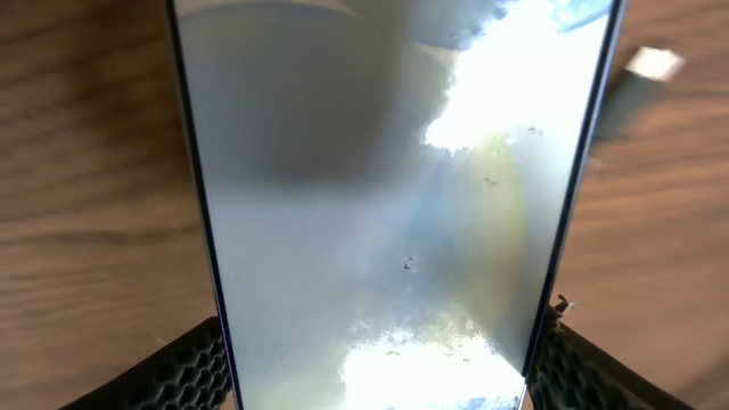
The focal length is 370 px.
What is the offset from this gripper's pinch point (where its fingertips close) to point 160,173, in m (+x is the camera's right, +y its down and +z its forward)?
(-0.059, -0.043, 0.012)

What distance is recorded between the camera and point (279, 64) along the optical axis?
62 mm

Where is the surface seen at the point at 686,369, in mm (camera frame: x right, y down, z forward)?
(221, 113, 253)

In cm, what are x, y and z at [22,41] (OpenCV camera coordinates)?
(-7.8, -3.7, 8.4)

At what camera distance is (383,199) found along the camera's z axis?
0.239 ft

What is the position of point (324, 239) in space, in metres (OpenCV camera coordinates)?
(-0.009, 0.007, 0.076)

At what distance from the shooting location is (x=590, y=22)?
2.39 inches

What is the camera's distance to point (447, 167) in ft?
0.233

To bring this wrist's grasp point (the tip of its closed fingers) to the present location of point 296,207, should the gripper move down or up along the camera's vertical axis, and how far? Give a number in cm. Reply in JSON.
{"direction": "up", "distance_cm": 3.3}

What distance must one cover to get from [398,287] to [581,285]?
13.5 centimetres

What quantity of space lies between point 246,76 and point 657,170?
5.99 inches

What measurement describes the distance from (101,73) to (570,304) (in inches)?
8.13

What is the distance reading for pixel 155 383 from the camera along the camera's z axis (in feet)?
0.206

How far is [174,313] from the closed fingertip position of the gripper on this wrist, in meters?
0.086

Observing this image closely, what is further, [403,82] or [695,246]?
[695,246]

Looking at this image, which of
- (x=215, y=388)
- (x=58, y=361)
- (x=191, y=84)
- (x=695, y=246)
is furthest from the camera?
(x=695, y=246)

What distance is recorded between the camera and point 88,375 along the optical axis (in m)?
0.154

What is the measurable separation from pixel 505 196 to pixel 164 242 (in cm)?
10.7

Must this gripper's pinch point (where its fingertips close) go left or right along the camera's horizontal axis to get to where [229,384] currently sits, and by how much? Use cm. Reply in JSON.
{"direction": "left", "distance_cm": 3.3}

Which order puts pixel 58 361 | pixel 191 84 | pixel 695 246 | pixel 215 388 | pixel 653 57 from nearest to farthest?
pixel 191 84, pixel 215 388, pixel 653 57, pixel 58 361, pixel 695 246

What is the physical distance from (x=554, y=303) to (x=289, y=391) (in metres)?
0.140

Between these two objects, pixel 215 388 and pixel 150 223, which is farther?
pixel 150 223

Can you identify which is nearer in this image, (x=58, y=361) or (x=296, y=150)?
(x=296, y=150)

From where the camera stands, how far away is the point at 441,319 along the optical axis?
85 mm

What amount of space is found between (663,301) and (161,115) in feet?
0.809

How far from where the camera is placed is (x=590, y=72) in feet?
0.211

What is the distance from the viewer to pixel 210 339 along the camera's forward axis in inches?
3.24
